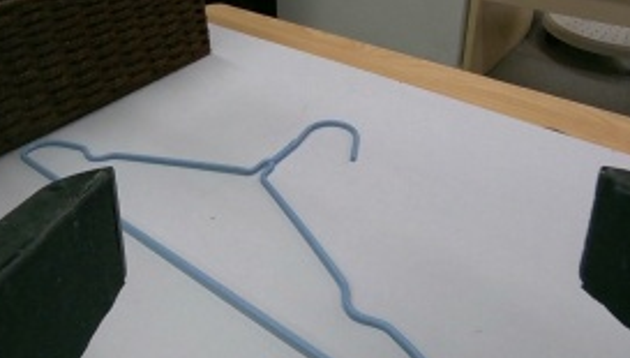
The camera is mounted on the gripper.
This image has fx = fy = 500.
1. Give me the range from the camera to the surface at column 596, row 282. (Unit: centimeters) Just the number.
9.1
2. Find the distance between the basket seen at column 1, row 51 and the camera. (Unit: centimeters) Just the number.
40.6
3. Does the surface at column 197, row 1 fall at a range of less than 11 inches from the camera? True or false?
false
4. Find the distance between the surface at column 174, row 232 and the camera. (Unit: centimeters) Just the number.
35.8
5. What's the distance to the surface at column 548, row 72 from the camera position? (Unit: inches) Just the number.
66.7
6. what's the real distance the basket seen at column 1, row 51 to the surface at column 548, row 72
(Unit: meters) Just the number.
1.681
